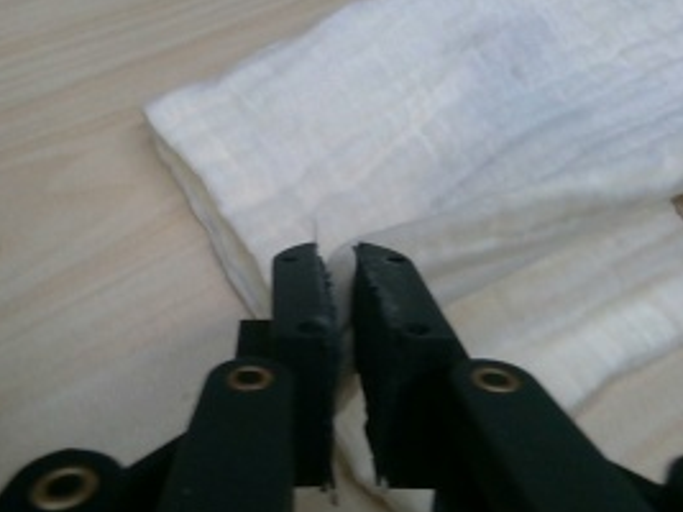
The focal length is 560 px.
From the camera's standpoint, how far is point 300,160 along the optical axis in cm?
16.6

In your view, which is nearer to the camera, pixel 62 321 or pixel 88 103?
pixel 62 321

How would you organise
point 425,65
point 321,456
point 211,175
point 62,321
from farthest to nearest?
point 425,65, point 211,175, point 62,321, point 321,456

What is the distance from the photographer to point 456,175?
0.548 ft

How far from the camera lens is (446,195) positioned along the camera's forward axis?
16.3 centimetres

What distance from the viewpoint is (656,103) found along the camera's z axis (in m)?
0.188

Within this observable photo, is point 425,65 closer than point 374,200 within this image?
No

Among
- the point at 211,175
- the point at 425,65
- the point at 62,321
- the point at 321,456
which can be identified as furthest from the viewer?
the point at 425,65

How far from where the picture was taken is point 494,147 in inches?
6.84

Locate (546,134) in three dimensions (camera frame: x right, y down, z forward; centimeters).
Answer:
(6.3, -3.8, 17.8)

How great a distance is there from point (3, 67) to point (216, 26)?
78 millimetres

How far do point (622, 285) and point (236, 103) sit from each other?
0.395 ft

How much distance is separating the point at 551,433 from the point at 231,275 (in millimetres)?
100

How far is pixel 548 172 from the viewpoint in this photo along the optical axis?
0.170 metres

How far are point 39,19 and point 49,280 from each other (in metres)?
0.117

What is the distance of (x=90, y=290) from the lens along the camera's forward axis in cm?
14.6

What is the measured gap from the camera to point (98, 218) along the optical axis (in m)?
0.158

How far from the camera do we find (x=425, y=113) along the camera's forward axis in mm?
177

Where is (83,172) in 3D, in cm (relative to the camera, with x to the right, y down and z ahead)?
(-8.0, -2.6, 16.6)

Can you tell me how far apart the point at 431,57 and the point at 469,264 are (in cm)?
7.9

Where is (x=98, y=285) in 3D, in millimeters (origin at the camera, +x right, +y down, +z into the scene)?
(-67, 8, 147)

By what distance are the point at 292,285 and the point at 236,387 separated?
2.6cm

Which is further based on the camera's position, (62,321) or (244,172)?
(244,172)
